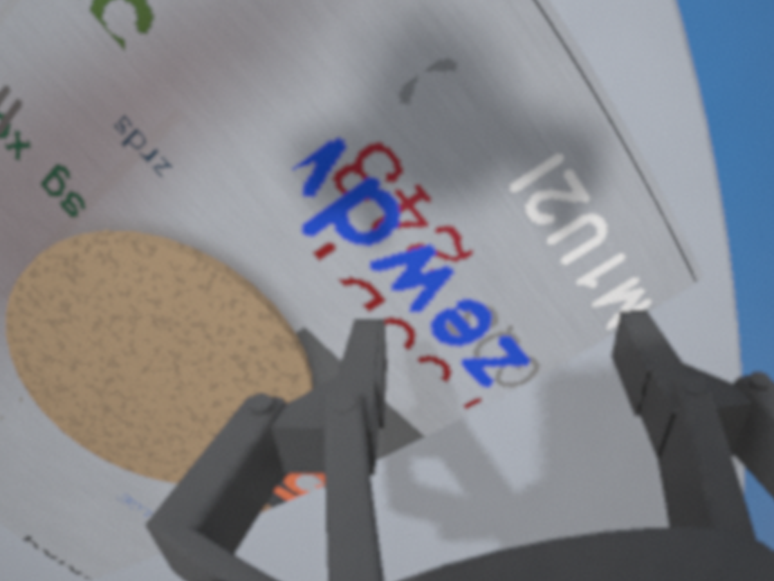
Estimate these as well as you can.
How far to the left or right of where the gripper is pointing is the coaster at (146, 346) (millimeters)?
left by 98 mm
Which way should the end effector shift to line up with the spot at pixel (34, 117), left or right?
left
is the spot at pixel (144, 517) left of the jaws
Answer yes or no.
yes
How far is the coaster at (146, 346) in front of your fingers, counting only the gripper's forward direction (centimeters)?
approx. 2.2 cm
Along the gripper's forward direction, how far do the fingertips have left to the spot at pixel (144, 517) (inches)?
approx. 1.0 in
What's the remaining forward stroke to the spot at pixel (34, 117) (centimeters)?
approx. 2.4 cm
